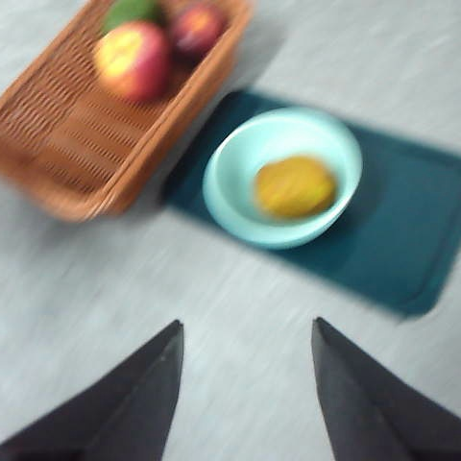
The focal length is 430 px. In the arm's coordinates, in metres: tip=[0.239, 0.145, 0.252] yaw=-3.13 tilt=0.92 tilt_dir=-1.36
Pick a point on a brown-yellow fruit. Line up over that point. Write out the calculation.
Brown-yellow fruit: at (295, 187)
Spot straight below the gripper: (320, 424)
Offset right in the picture: about -0.002 m
Offset up in the picture: about 0.168 m
Picture right, in the arm's axes = (cos(yaw), sin(yaw)) = (cos(-3.13), sin(-3.13)) = (-1.000, -0.012)
Picture up, in the arm's axes = (-sin(yaw), cos(yaw)) = (0.012, -1.000)
Move = offset right * picture right + offset up * picture up = -0.002 * (-1.000, -0.012) + 0.168 * (0.012, -1.000) = (0.004, -0.168) m
Target = tip + move = (0.239, 0.145) + (0.004, -0.168) = (0.243, -0.023) m
Length of the move = sqrt(0.004^2 + (-0.168)^2) = 0.168 m
Lined up before moving (within 0.02 m)? 0.168 >= 0.02, so no
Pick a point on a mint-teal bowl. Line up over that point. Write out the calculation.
Mint-teal bowl: at (220, 187)
Spot straight below the gripper: (320, 424)
Offset right in the picture: about -0.065 m
Offset up in the picture: about 0.178 m
Picture right, in the arm's axes = (cos(yaw), sin(yaw)) = (cos(-3.13), sin(-3.13)) = (-1.000, -0.012)
Picture up, in the arm's axes = (-sin(yaw), cos(yaw)) = (0.012, -1.000)
Move = offset right * picture right + offset up * picture up = -0.065 * (-1.000, -0.012) + 0.178 * (0.012, -1.000) = (0.067, -0.177) m
Target = tip + move = (0.239, 0.145) + (0.067, -0.177) = (0.306, -0.032) m
Length of the move = sqrt(0.067^2 + (-0.177)^2) = 0.189 m
Lined up before moving (within 0.02 m)? 0.189 >= 0.02, so no
